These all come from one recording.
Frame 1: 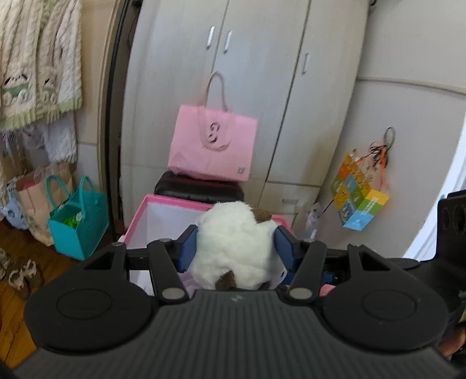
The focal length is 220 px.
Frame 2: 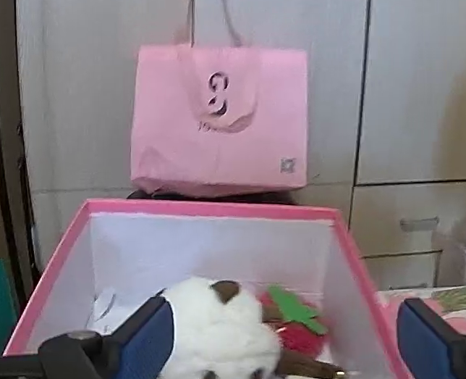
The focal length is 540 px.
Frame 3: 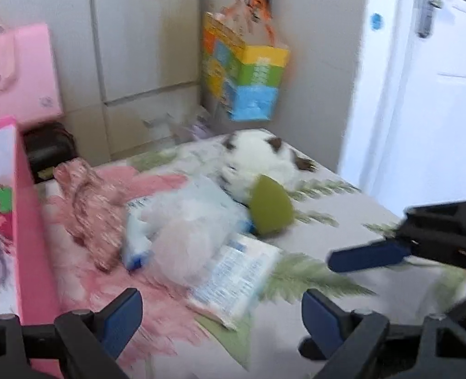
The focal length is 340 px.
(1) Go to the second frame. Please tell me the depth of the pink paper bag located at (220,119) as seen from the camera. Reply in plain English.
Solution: Its depth is about 95.3 cm.
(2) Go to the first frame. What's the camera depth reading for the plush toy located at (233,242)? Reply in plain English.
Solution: Roughly 13.6 cm.
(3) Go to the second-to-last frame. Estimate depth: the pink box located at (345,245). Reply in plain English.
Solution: Looks like 38.7 cm.
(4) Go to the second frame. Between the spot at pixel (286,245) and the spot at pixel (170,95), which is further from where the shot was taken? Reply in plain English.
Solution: The spot at pixel (170,95), by depth.
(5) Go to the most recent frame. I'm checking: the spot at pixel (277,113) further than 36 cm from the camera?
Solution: yes
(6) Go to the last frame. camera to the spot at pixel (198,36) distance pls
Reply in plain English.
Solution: I'd say 107.0 cm.
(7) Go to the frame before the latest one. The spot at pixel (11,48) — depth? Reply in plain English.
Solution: Estimated at 103.2 cm.
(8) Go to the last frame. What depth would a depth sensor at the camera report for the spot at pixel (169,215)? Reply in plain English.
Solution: It's 24.5 cm away.
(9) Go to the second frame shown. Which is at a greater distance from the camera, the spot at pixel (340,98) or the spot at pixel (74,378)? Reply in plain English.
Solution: The spot at pixel (340,98) is further away.
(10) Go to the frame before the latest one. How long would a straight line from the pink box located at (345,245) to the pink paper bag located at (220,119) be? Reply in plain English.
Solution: Just about 59.9 cm.
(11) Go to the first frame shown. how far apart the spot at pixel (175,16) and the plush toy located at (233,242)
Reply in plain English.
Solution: Estimated: 89.5 cm.
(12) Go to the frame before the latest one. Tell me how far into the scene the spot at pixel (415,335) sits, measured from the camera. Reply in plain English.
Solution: The depth is 12.6 cm.
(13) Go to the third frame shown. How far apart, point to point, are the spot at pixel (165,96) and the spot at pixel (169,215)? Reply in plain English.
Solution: My estimate is 95.2 cm.
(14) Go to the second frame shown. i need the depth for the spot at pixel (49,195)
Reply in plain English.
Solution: Somewhere near 110.0 cm.
